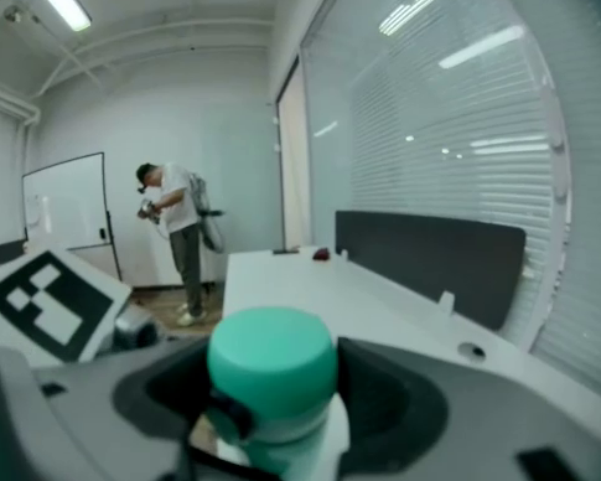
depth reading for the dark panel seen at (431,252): 51.4 centimetres
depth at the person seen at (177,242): 140.4 centimetres
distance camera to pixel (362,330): 42.0 centimetres
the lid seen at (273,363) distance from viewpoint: 6.4 centimetres
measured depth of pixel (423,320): 43.8 centimetres
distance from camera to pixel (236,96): 204.7 centimetres
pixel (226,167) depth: 209.2 centimetres
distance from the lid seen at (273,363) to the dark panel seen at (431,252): 60.5 centimetres
